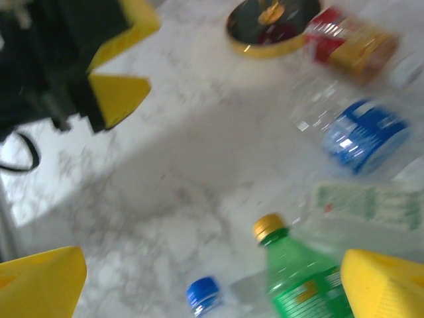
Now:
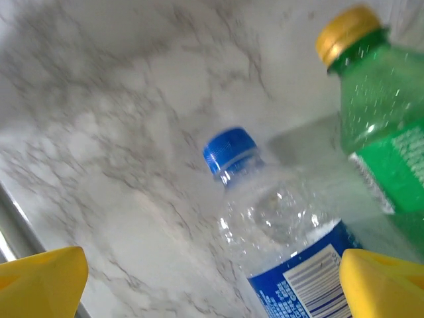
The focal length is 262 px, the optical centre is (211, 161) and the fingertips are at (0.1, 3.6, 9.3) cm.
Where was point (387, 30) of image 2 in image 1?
[289, 227]
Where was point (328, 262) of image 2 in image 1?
out of view
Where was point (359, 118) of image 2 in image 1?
[273, 277]
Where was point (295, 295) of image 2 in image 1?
out of view
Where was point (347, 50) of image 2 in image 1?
[268, 236]
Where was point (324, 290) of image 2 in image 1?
out of view
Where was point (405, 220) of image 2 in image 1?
out of view
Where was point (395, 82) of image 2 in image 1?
[291, 258]
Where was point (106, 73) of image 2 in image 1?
[132, 225]
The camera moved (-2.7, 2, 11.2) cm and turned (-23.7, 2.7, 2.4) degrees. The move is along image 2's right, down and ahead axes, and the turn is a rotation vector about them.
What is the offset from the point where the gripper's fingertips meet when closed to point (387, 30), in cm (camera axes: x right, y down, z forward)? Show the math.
Match in image 1: (289, 227)
Lens distortion: small
Corrected for the turn = (289, 227) rotated by (23.7, -2.7, -2.4) degrees = (275, 114)
Disparity in x = 275 - 387 = -112 px
Pixels from centre = 275 - 211 = 64 px
Depth = (focal length * move right - pixels from centre * move ahead) / disparity = (262 * (-2.7) - 64 * 11.2) / (-112) = (-707.4 - 716.8) / (-112) = -1424.2 / (-112) = 12.7 cm
Right of the camera = (x - centre x) * depth / focal length = (387 - 211) * 12.7 / 262 = 8.5 cm
Down from the camera = (y - centre y) * depth / focal length = (30 - 161) * 12.7 / 262 = -6.3 cm
Offset = (right, down, depth) - fingertips = (8.5, -6.3, 12.7) - (0.1, 3.6, 9.3) = (8.4, -9.9, 3.4) cm
If I closed now, would that point be between the fingertips? no
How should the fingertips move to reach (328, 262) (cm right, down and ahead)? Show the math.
Match in image 1: out of view, so can't triangulate
Estimated depth ~ 10.7 cm
Right of the camera = (x - centre x) * depth / focal length = (328 - 211) * 10.7 / 262 = 4.8 cm
Down from the camera = (y - centre y) * depth / focal length = (262 - 161) * 10.7 / 262 = 4.1 cm
Offset = (right, down, depth) - fingertips = (4.8, 4.1, 10.7) - (0.1, 3.6, 9.3) = (4.7, 0.5, 1.4) cm
If I closed now, would that point be between the fingertips? maybe
